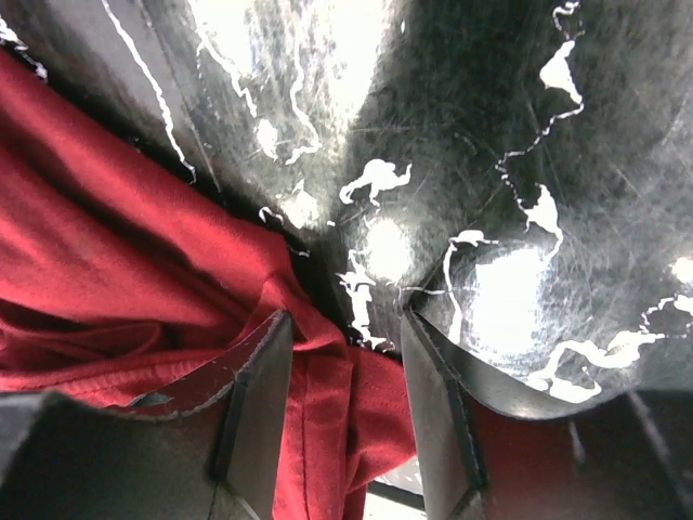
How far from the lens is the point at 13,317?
0.161 m

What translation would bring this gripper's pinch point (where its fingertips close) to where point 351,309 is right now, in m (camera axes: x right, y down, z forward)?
(0.002, -0.002, 0.013)

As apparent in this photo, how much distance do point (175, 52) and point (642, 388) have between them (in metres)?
0.171

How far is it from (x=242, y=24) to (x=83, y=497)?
0.092 metres

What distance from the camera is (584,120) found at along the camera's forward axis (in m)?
0.084

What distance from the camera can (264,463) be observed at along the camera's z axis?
0.102 metres

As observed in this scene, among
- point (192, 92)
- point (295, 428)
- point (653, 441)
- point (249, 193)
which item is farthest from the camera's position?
point (295, 428)

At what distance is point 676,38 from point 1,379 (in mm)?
235

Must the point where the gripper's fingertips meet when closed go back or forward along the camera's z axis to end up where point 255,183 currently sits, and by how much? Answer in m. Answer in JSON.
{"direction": "back", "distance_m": 0.020}

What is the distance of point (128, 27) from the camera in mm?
103

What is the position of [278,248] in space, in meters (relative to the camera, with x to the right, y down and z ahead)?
(-0.024, -0.005, 0.142)

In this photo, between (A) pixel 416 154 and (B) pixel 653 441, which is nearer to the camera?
(B) pixel 653 441

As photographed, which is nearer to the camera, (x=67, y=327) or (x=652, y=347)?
(x=652, y=347)

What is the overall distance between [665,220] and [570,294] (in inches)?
1.28

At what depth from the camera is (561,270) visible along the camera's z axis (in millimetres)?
114

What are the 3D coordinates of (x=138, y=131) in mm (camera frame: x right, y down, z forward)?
(-66, -41, 130)

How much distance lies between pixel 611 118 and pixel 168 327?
0.164m

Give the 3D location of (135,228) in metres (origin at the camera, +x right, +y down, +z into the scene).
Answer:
(-0.074, -0.013, 0.145)

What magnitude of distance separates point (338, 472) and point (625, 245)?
0.438 feet

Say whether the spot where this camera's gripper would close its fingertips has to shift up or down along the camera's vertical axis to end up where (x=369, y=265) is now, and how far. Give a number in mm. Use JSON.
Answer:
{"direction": "up", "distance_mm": 19}

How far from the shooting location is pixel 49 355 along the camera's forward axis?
174 mm

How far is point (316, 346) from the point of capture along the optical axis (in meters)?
0.159

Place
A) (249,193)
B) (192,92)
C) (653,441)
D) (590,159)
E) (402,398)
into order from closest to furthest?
(653,441), (590,159), (192,92), (249,193), (402,398)

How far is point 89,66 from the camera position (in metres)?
0.117

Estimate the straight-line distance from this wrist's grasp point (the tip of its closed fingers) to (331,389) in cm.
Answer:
3.3

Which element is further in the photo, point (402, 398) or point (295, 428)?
point (402, 398)

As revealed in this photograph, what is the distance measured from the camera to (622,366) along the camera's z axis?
0.134 metres
